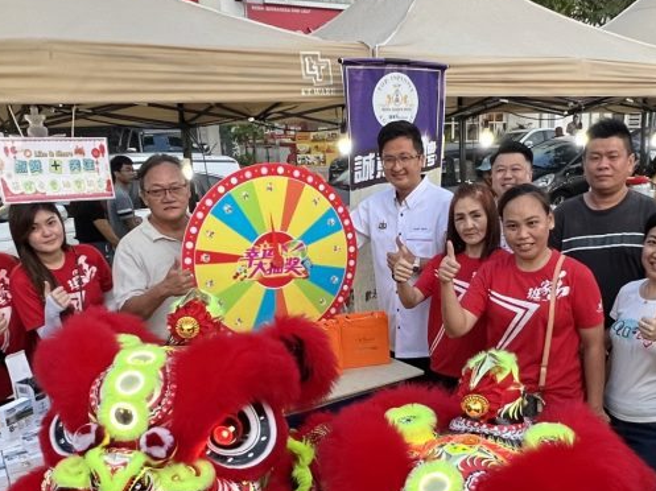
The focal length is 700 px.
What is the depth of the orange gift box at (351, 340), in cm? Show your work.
Edge pixels: (320, 324), (389, 324)
True span ≈ 31.3 cm
Span in the image = 389 − 320 = 69 px
Depth = focal length × true span ÷ span in the image = 700 × 31.3 ÷ 69 = 317.5 cm
